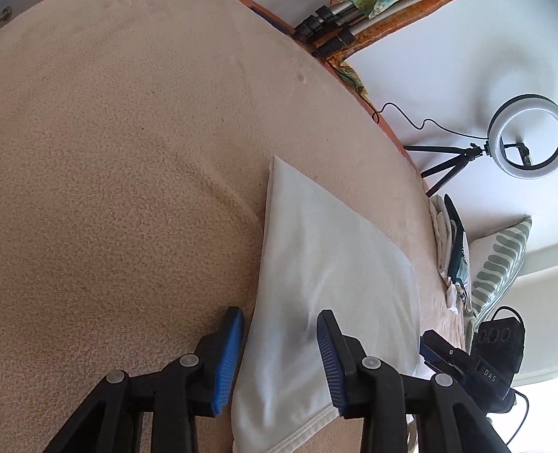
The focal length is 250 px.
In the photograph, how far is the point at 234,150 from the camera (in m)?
0.151

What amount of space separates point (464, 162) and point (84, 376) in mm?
704

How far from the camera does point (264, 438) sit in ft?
0.301

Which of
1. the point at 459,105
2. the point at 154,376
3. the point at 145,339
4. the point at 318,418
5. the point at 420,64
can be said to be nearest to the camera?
the point at 154,376

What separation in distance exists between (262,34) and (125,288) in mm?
297

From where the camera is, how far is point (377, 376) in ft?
0.204

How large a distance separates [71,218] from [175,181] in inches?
2.20

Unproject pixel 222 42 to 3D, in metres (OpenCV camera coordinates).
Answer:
(-0.051, -0.170, 0.179)

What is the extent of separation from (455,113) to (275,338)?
1.990 feet

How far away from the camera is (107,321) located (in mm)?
77

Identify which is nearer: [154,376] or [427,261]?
[154,376]

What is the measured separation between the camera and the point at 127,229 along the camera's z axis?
9.5 centimetres

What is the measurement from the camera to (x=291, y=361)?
0.112m

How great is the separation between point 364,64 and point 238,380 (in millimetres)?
518

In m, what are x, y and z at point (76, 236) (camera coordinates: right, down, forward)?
(-0.083, 0.002, 0.078)

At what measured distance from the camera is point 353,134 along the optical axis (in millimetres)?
296

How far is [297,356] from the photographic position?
0.115 meters

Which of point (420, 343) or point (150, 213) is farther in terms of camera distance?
point (420, 343)

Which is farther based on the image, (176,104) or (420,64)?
(420,64)

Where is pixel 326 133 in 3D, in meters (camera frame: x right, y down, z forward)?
(0.049, -0.097, 0.244)

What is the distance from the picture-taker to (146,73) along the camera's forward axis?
0.120 meters

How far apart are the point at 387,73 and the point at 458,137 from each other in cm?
26.1

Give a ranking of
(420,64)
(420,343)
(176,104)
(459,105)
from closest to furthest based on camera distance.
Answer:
(176,104), (420,343), (420,64), (459,105)
